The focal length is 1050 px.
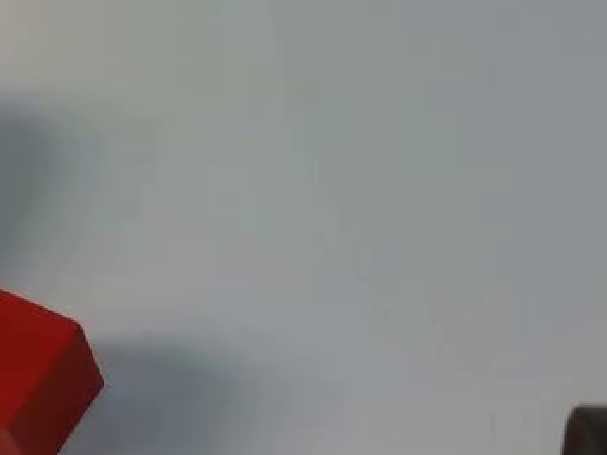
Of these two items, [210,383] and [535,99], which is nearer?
[210,383]

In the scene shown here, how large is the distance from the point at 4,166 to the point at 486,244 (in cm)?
24.1

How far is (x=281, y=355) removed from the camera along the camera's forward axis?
44.4 centimetres

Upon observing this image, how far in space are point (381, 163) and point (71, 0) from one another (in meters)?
0.22

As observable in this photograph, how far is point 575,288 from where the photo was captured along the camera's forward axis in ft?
1.49

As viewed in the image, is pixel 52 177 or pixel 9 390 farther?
pixel 52 177

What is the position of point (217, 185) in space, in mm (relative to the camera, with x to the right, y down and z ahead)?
(-42, -20, 506)

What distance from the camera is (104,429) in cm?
42.8

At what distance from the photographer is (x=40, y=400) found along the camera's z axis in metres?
0.39

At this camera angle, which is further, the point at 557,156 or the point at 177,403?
the point at 557,156

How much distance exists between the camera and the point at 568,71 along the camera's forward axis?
21.10 inches

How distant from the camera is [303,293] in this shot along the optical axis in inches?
18.24

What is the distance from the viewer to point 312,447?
0.42 metres

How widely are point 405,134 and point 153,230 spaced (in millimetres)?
132

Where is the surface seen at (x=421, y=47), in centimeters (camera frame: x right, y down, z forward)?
(6.2, -9.5, 55.6)

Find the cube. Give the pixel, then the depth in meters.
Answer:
(6, 378), 0.389 meters

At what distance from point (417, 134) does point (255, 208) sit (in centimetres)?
8.9

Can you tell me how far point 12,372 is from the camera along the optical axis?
39.0 cm
